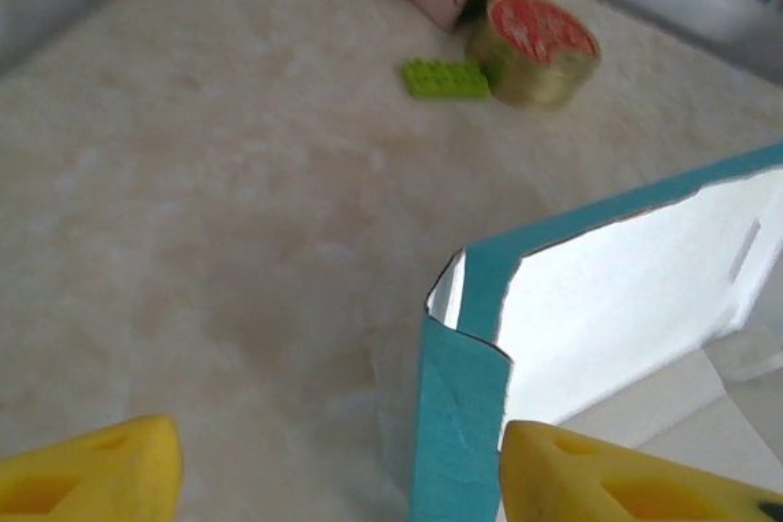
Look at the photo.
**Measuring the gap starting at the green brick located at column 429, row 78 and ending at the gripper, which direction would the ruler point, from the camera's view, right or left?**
left

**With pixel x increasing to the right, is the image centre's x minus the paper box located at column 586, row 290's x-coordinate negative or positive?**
negative

